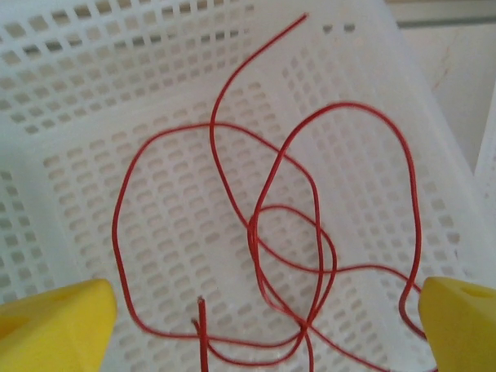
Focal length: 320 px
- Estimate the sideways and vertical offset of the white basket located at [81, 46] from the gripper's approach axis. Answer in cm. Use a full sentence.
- It's 10.3 centimeters to the left and 6.0 centimeters up in the gripper's frame.
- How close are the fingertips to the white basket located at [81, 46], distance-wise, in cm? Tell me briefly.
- Around 17.0 centimeters, I'd say.
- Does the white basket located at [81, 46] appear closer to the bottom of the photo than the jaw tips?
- No.
